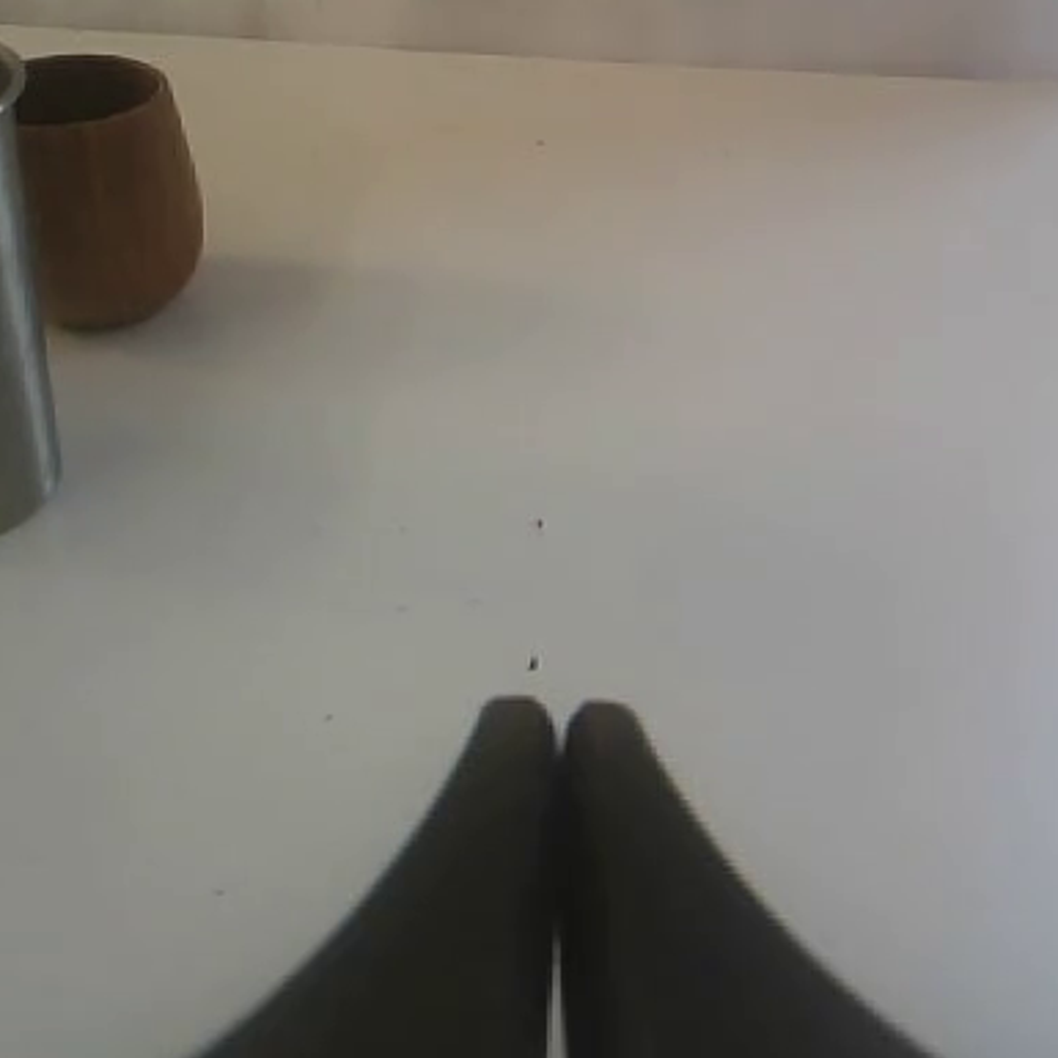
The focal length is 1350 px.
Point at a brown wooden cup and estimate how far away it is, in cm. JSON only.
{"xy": [116, 207], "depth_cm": 42.7}
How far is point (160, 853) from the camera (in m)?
0.29
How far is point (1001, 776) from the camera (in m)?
0.31
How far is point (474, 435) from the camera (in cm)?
41.7
